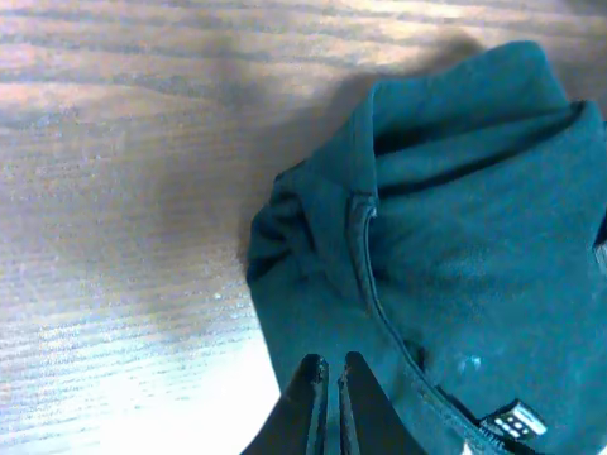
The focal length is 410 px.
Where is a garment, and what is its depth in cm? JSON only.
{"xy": [425, 267], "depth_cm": 13.4}
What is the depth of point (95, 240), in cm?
16.9
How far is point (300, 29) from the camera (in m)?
0.20
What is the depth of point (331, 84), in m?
0.20
